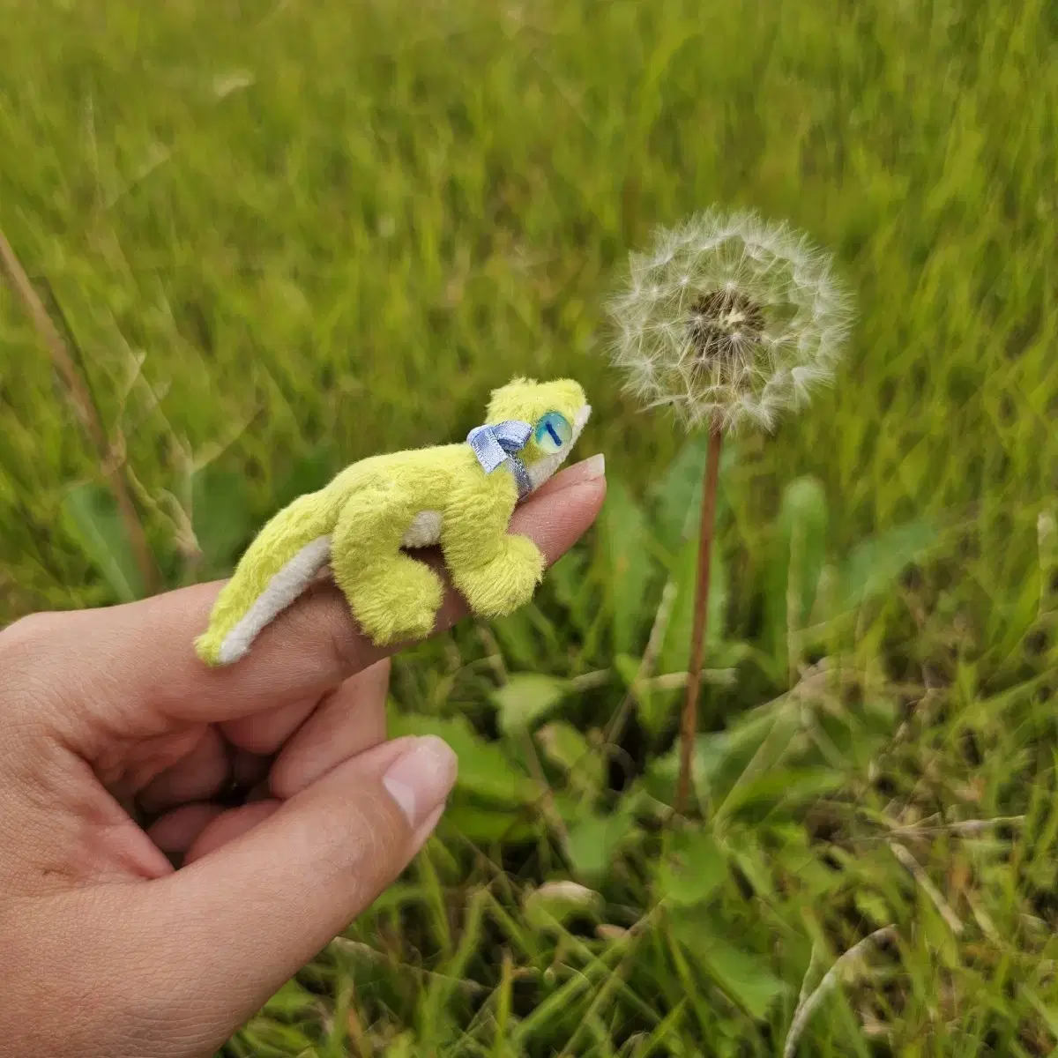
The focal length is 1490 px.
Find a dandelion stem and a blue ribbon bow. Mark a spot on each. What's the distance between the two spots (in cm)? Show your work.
Dandelion stem: pixel (698, 619), depth ≈ 25.9 cm
Blue ribbon bow: pixel (502, 450), depth ≈ 23.3 cm
Offset in the image plane ≈ 4.4 cm
Depth offset = 25.9 - 23.3 = 2.6 cm
Straight-line distance = sqrt(offset in the image plane^2 + depth offset^2) = sqrt(4.4^2 + 2.6^2) = 5.1 cm
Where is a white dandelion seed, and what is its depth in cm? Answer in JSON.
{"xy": [729, 322], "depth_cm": 24.1}
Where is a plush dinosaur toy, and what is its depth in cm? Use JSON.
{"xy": [411, 522], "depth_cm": 22.7}
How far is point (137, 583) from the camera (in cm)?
33.3
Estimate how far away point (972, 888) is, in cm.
28.7
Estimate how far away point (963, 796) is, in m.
0.298
